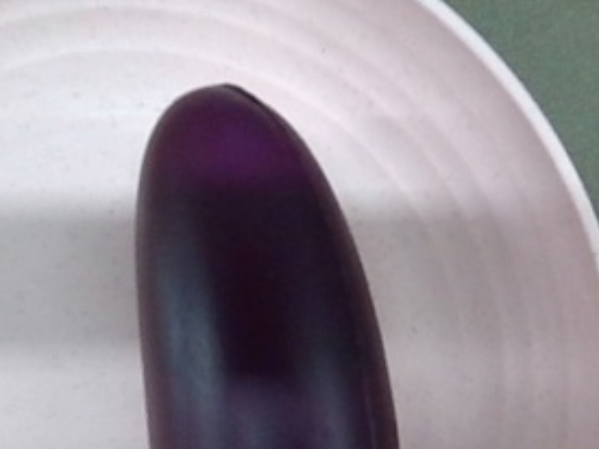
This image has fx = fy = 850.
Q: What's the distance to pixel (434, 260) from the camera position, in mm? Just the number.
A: 176
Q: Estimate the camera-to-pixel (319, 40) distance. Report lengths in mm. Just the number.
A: 170
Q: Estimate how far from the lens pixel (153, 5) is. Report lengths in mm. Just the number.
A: 172
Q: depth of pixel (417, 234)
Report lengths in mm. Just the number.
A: 176
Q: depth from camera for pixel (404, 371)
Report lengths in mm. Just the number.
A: 179
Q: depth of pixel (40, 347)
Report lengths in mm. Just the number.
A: 177
